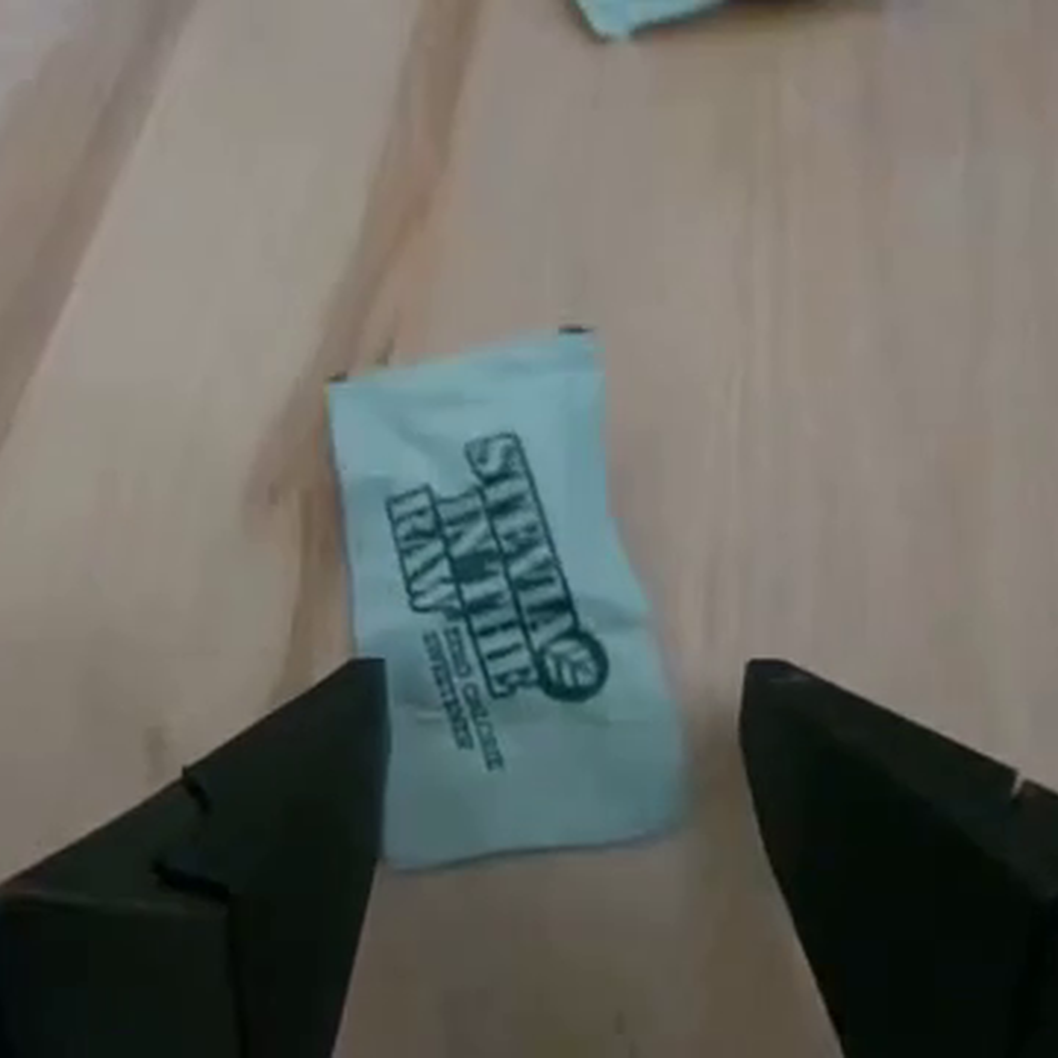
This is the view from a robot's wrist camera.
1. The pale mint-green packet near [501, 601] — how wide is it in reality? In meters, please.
0.035 meters.
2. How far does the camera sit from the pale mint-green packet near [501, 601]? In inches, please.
4.5 inches.
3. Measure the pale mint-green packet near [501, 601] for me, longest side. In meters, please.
0.064 meters.
